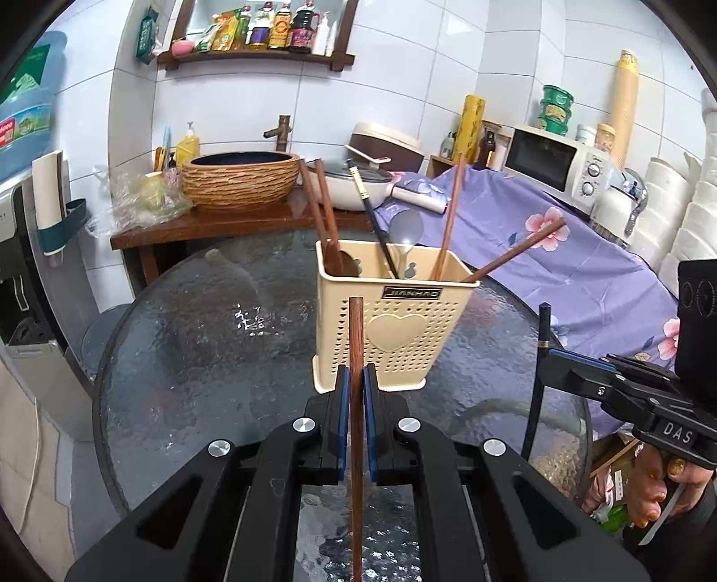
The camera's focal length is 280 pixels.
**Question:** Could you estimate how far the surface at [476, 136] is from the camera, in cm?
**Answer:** 102.0 centimetres

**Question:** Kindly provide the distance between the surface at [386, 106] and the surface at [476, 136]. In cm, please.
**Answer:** 43.1 centimetres

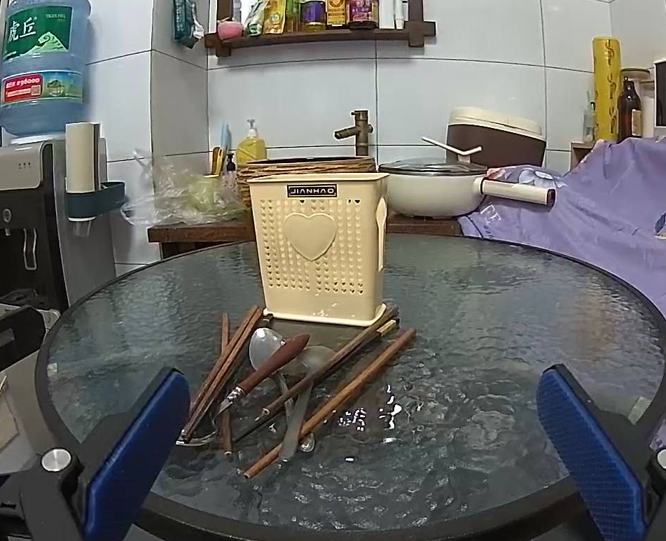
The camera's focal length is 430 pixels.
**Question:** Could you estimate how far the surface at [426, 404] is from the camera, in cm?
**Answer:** 31.5 centimetres

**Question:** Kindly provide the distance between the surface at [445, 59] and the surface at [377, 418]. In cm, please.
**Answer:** 132.1 centimetres

